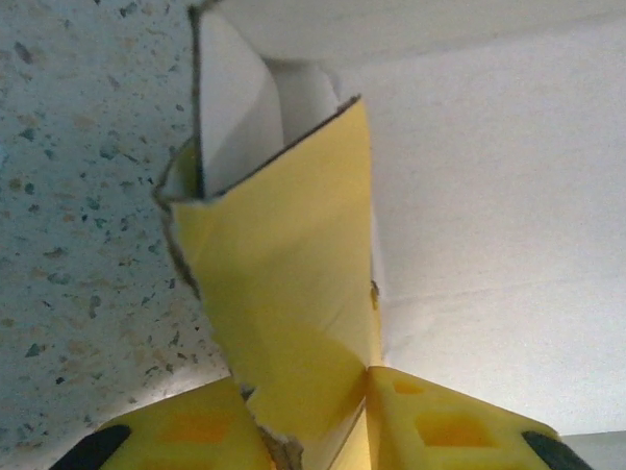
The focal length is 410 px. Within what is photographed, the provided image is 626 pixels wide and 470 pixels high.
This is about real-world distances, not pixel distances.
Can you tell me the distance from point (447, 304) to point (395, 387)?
7.1cm

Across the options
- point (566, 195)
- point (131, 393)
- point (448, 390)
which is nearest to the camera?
point (448, 390)

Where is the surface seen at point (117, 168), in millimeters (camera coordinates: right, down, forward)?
(-42, -14, 88)

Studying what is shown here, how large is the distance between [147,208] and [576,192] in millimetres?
126

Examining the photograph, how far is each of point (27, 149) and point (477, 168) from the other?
0.371 feet

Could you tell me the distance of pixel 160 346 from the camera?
98 millimetres

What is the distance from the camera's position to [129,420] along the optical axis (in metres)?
0.065

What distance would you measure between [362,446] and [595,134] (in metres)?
0.111

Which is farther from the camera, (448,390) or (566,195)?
(566,195)

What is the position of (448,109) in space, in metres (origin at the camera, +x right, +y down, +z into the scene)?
(0.038, -0.035, 0.114)

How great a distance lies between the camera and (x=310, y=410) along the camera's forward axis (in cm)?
7.1

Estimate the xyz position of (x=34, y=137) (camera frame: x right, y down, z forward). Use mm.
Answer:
(-54, -19, 80)

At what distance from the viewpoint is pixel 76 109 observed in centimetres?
8.3

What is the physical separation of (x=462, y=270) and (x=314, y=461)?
0.085 meters

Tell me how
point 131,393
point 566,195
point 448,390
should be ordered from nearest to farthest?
point 448,390
point 131,393
point 566,195

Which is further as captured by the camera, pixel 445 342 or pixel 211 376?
pixel 445 342

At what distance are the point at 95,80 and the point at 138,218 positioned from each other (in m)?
0.030

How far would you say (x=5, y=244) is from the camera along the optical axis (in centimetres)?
7.9

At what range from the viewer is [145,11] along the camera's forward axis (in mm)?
88

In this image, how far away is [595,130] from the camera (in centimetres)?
11.9

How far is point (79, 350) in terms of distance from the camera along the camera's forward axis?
0.290ft

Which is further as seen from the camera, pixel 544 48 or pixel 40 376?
pixel 544 48

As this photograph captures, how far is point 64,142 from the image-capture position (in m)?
0.082
